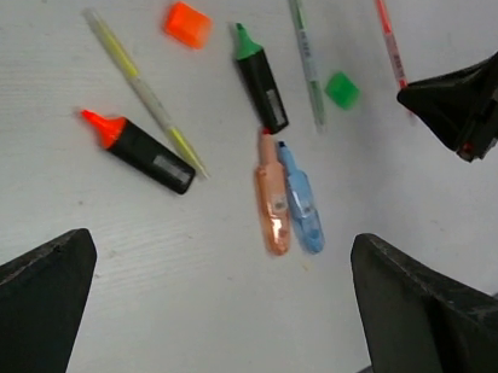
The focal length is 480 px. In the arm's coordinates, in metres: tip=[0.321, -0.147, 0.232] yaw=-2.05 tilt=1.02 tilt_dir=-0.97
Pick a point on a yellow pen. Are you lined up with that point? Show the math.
Yellow pen: at (99, 28)
Where the gripper would land if it went straight down: (41, 204)
Gap right in the image ~ 0.037 m
Gap up in the image ~ 0.123 m
Image right, in the arm's axes = (cos(yaw), sin(yaw)) = (cos(-2.05), sin(-2.05)) = (-0.461, -0.887)
Image up, in the arm's axes = (-sin(yaw), cos(yaw)) = (0.887, -0.461)
Move = gap right * image right + gap up * image up = 0.037 * (-0.461, -0.887) + 0.123 * (0.887, -0.461) = (0.092, -0.090) m
Goal = tip + move = (0.321, -0.147) + (0.092, -0.090) = (0.413, -0.237) m
Distance to move = sqrt(0.092**2 + (-0.090)**2) = 0.129 m
Lined up (within 0.02 m)? 0.129 >= 0.02, so no
